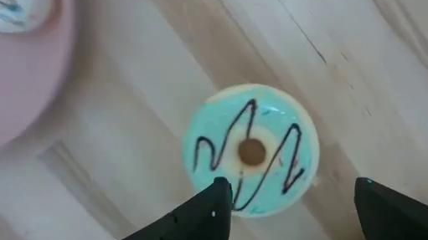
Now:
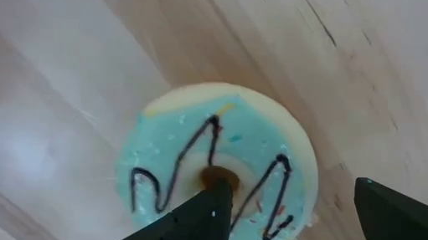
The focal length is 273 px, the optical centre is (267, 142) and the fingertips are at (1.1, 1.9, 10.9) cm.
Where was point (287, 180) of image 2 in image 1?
[299, 141]
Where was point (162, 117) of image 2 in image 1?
[220, 101]
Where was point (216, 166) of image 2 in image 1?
[251, 139]
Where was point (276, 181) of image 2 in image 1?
[292, 142]
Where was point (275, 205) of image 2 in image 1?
[292, 160]
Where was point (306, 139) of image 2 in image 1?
[311, 121]
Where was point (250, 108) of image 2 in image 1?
[274, 94]
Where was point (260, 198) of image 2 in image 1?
[281, 155]
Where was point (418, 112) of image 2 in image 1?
[384, 103]
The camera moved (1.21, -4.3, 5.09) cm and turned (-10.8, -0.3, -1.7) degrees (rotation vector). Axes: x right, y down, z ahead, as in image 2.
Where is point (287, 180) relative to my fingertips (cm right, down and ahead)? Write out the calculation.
Match in image 1: (299, 141)
Lens distortion: small
With the camera's turn undone = (299, 141) rotated by (10.8, 0.3, 1.7) degrees = (302, 90)
Parallax in y = 90 - 180 = -90 px
Pixels from centre = 90 - 142 = -52 px
Depth = (focal length × move down - pixels from centre × move ahead) / parallax = (273 × (-4.3) - (-52) × 5.09) / (-90) = (-1173.9 - (-264.68)) / (-90) = -909.22 / (-90) = 10.1 cm
Right of the camera = (x - centre x) × depth / focal length = (287 - 267) × 10.1 / 273 = 0.7 cm
Down from the camera = (y - centre y) × depth / focal length = (180 - 142) × 10.1 / 273 = 1.4 cm
From the fingertips = (right, down, depth) - fingertips = (0.7, 1.4, 10.1) - (1.1, 1.9, 10.9) = (-0.4, -0.5, -0.8) cm
Between the fingers? yes
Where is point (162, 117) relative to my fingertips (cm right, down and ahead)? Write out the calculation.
Match in image 1: (220, 101)
Lens distortion: small
With the camera's turn undone = (220, 101) rotated by (10.8, 0.3, 1.7) degrees = (221, 45)
Parallax in y = 45 - 117 = -72 px
Pixels from centre = 45 - 142 = -97 px
Depth = (focal length × move down - pixels from centre × move ahead) / parallax = (273 × (-4.3) - (-97) × 5.09) / (-72) = (-1173.9 - (-493.73)) / (-72) = -680.17 / (-72) = 9.4 cm
Right of the camera = (x - centre x) × depth / focal length = (162 - 267) × 9.4 / 273 = -3.6 cm
Down from the camera = (y - centre y) × depth / focal length = (117 - 142) × 9.4 / 273 = -0.9 cm
From the fingertips = (right, down, depth) - fingertips = (-3.6, -0.9, 9.4) - (1.1, 1.9, 10.9) = (-4.7, -2.8, -1.5) cm
Between the fingers? no
